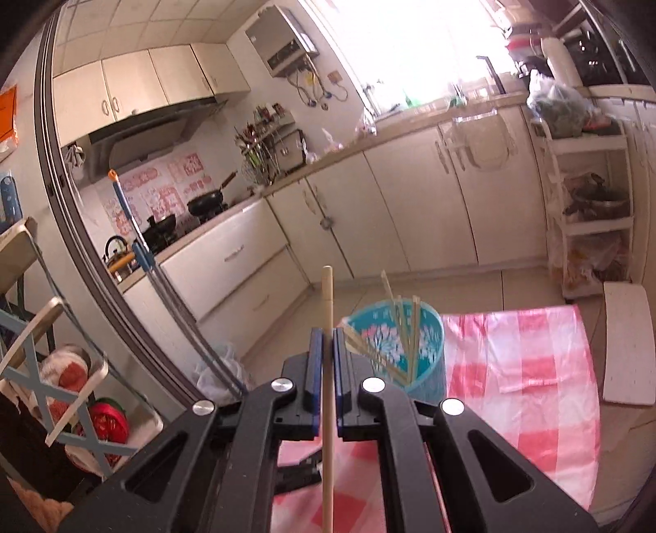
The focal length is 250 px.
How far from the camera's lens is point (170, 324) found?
40.17 inches

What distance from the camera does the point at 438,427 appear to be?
6.4cm

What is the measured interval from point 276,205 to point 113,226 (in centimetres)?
113.6

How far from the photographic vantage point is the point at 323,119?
1.54 metres

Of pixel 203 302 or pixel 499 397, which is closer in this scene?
pixel 499 397

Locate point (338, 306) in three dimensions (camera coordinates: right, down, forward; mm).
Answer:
(64, 192, 1486)

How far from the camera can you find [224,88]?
4.649 ft

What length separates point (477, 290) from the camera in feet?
3.38

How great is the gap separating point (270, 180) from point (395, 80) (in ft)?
3.99

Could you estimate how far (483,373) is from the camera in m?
0.29

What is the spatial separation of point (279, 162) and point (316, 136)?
13.90 inches

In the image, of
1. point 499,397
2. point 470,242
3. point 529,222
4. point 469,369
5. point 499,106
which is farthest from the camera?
point 470,242

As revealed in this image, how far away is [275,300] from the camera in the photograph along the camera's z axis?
154.0cm

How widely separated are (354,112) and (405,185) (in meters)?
0.78

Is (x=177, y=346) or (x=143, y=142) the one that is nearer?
(x=177, y=346)

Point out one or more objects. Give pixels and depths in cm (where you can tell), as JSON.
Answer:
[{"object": "teal cut-out basket", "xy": [426, 348], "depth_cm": 25.7}, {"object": "white shelf rack", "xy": [590, 212]}, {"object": "wooden chopstick", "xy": [328, 310]}, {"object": "white board", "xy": [627, 340]}]

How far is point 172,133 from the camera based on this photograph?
1318 mm

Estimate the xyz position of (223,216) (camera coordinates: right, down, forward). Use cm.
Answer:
(-57.2, -31.6, 127.6)
